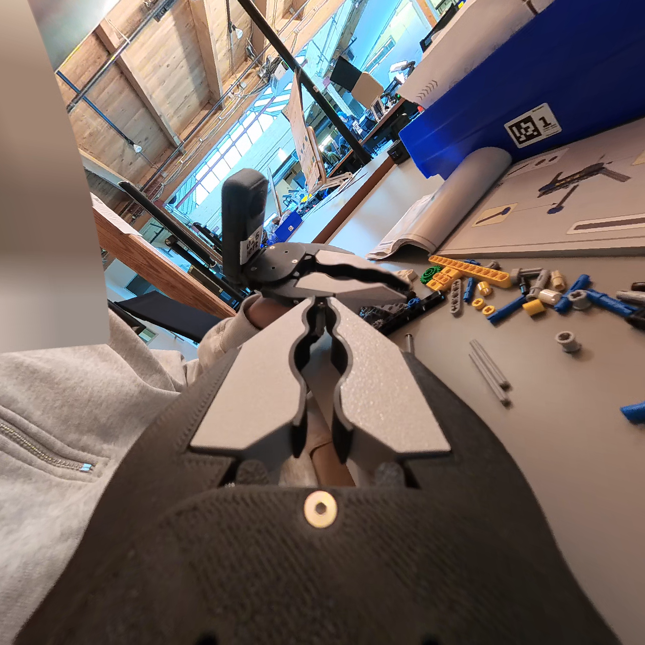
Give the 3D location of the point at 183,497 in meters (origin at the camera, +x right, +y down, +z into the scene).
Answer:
(-0.028, 0.036, 0.055)

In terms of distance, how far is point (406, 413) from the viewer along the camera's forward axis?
0.073m

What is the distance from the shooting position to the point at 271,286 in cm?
26.2

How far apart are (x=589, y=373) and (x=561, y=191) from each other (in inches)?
6.24

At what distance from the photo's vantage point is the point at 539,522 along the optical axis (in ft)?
0.170

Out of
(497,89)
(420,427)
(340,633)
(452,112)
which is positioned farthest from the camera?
(452,112)

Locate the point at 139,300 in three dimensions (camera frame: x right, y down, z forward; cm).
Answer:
(-81.4, -9.8, 120.6)

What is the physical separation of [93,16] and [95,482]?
2886mm

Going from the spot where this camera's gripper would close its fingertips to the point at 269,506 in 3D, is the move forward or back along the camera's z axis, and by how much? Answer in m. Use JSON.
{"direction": "back", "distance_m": 0.102}

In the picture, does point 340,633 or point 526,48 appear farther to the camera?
point 526,48

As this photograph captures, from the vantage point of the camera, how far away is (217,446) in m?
0.064

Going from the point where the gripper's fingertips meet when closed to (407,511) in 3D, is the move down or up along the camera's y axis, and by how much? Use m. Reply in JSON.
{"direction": "down", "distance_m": 0.049}

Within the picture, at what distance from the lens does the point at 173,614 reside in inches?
1.52

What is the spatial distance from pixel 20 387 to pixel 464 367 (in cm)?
31.1

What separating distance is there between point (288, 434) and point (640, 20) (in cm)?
29.9

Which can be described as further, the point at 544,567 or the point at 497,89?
the point at 497,89

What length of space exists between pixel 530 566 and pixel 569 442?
0.094 meters

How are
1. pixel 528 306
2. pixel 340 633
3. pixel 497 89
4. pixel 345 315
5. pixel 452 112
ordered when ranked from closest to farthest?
pixel 340 633, pixel 345 315, pixel 528 306, pixel 497 89, pixel 452 112

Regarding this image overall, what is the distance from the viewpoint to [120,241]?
1.705 m

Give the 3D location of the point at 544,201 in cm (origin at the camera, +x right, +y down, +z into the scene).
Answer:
(17.1, -9.3, 20.9)

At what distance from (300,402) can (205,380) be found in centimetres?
3.1

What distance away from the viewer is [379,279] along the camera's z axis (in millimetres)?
262

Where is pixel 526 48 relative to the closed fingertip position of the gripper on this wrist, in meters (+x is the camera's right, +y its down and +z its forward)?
(0.153, -0.191, 0.050)

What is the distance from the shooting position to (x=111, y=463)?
0.205 m

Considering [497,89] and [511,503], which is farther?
[497,89]

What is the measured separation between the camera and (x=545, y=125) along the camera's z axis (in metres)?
0.240

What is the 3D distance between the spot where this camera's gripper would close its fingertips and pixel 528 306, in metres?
0.119
